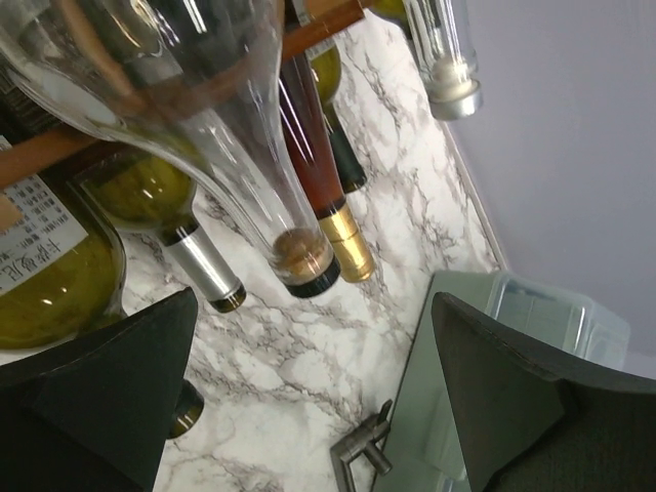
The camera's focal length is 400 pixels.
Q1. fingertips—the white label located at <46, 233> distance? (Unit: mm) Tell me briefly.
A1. Roughly 104 millimeters.

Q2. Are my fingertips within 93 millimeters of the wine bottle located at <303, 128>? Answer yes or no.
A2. no

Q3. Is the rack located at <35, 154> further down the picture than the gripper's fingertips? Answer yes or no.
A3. No.

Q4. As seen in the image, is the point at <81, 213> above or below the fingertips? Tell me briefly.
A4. The point at <81, 213> appears above the fingertips in the image.

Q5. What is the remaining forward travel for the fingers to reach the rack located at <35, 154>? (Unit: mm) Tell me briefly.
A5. 19 millimeters in the pointing direction.

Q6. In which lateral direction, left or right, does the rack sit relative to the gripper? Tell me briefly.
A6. The answer is left.

